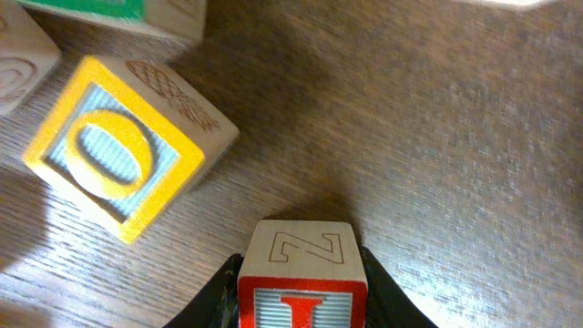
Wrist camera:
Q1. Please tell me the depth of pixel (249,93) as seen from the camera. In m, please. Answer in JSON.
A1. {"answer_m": 0.087}

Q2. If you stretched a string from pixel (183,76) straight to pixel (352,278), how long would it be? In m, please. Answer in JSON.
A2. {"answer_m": 0.072}

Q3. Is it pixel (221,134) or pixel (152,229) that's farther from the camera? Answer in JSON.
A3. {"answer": "pixel (152,229)"}

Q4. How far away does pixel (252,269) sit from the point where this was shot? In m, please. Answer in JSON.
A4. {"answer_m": 0.072}

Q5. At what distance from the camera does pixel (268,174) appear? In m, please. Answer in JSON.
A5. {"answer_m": 0.093}

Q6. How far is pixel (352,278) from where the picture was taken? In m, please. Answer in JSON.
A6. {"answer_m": 0.069}

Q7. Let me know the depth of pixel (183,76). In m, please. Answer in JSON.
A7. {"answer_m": 0.087}

